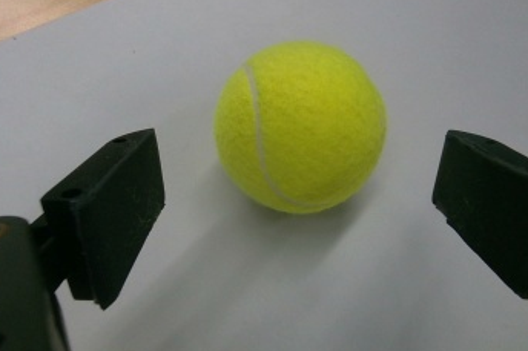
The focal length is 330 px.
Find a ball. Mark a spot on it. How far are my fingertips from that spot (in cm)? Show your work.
Where the fingertips would meet: at (292, 161), depth ≈ 10.8 cm
Ball: at (301, 126), depth ≈ 10.5 cm
Ahead = object depth − fingertip depth = 10.5 − 10.8 = -0.3 cm
Right of the fingertips ≈ 0.3 cm
Down from the fingertips ≈ -1.1 cm
Straight-line distance = √(ahead² + right² + down²) = √((-0.3)² + 0.3² + (-1.1)²) = 1.2 cm
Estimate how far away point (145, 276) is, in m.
0.132
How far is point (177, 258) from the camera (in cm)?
13.7
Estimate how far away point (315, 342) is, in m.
0.128
